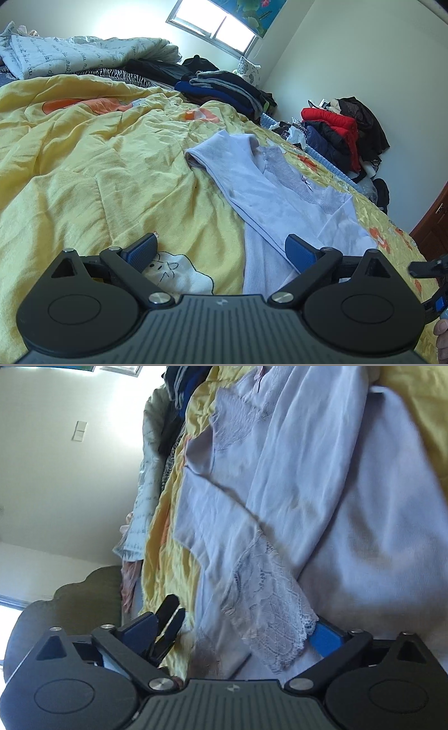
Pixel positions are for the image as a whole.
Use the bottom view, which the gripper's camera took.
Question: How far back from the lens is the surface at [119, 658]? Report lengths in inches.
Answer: 2.5 in

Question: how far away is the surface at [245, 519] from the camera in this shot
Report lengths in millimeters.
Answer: 221 mm

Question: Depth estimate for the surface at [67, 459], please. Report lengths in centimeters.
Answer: 159.5 cm

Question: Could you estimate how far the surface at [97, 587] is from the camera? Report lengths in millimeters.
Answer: 1695 mm

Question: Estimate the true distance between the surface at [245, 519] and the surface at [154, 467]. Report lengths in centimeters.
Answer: 83.1 cm

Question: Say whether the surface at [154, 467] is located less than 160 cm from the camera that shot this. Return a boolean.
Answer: true

